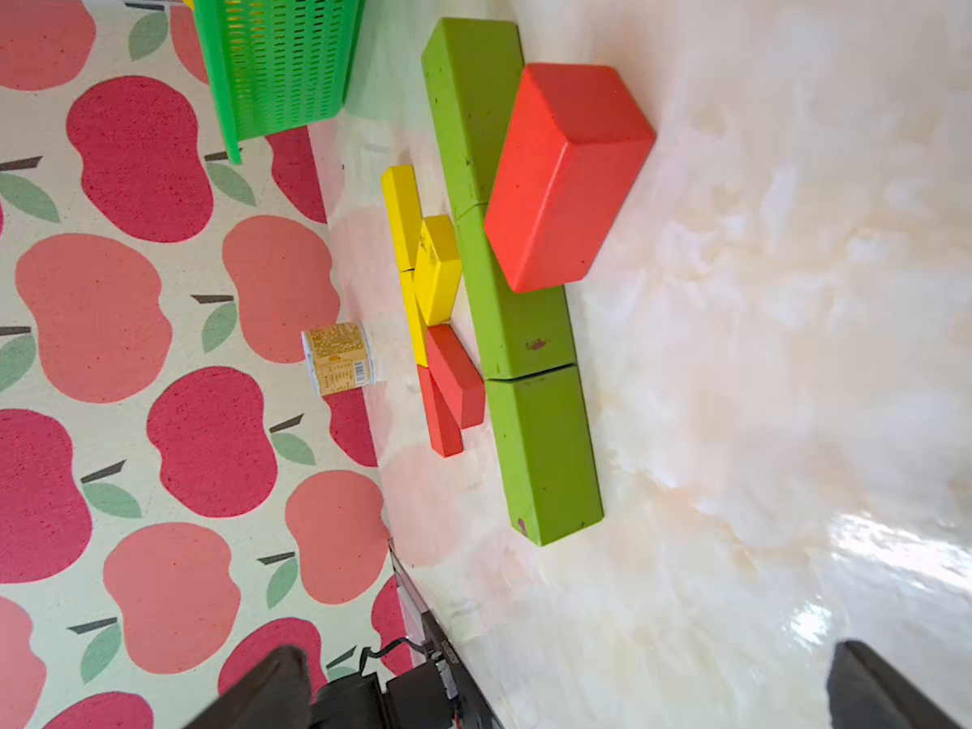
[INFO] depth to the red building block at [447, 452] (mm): 372
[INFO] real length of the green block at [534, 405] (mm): 60
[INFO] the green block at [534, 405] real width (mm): 38
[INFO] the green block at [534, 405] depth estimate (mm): 206
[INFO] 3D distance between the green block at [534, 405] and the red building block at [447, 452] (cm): 18.3
